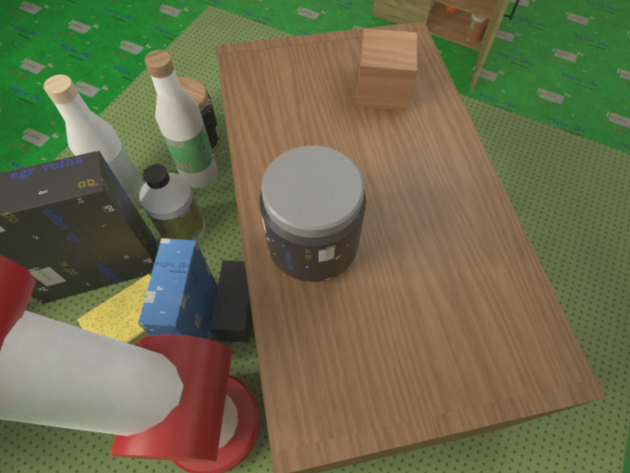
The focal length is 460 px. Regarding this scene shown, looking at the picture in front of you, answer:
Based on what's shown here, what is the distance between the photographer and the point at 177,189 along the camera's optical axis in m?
0.601

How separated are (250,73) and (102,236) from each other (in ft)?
0.861

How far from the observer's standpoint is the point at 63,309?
64.3 cm

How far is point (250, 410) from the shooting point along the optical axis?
547 mm

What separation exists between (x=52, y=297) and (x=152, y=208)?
19.8 cm

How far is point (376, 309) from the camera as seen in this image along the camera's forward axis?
0.397 metres

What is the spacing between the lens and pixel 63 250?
0.555 meters

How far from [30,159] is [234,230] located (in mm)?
1431

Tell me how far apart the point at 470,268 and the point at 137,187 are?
50.9 centimetres

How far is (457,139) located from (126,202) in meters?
0.403

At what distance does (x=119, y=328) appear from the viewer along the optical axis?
1.965 ft

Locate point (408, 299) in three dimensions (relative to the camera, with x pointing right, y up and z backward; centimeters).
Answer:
(8.3, -5.6, -40.1)

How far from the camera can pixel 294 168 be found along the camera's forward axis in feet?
1.152

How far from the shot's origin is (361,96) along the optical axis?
19.55 inches

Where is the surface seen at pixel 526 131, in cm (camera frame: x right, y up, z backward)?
(37.8, 18.8, -80.1)

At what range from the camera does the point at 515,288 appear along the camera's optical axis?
0.406m

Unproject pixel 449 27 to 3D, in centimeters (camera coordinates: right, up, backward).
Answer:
(63.2, 98.2, -210.7)
